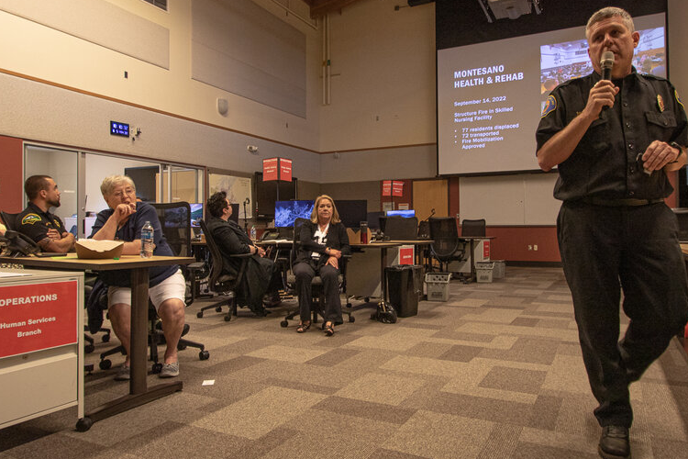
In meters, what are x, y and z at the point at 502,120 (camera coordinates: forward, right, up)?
(9.34, 3.19, 2.19)

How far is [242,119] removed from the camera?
30.0 feet

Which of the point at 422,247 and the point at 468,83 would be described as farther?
the point at 468,83

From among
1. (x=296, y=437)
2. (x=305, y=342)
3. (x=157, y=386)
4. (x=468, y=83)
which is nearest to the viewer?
(x=296, y=437)

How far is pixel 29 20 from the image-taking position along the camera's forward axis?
5.77 meters

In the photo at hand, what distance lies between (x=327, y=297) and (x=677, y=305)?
105 inches

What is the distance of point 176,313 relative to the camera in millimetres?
2543

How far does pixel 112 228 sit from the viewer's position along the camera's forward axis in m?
2.49

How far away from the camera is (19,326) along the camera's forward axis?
1.71 metres

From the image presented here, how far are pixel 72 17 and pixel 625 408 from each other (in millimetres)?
7350

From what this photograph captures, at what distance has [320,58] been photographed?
11.7 meters

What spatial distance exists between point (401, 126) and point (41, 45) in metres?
7.09

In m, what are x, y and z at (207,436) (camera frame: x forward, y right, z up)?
(1.85, -0.55, -0.83)

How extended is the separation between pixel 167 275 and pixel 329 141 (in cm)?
932

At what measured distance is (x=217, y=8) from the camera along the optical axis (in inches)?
339

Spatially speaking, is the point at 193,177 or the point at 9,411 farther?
the point at 193,177

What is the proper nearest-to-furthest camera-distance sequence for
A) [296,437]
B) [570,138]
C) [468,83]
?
[570,138] < [296,437] < [468,83]

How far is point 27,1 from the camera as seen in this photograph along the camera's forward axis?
5.72m

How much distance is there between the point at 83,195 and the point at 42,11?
2.33m

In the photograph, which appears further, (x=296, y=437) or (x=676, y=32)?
(x=676, y=32)

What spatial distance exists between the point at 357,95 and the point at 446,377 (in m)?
9.64

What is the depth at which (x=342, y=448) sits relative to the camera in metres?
1.72

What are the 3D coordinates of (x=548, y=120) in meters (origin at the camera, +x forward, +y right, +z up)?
(1.62, 0.72, 0.38)
